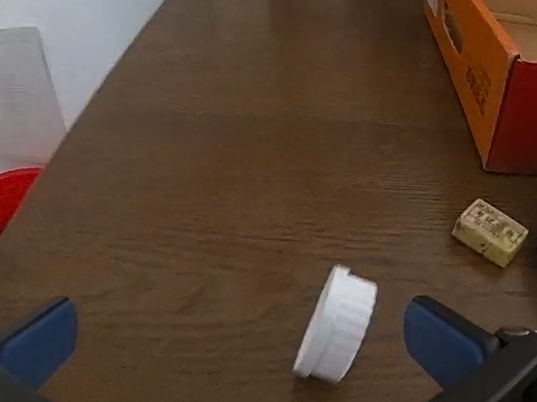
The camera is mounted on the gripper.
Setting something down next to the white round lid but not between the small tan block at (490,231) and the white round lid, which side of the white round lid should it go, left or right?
Left
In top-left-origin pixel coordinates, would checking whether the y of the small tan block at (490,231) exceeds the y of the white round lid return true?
No
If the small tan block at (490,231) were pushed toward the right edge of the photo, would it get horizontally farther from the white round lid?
Yes
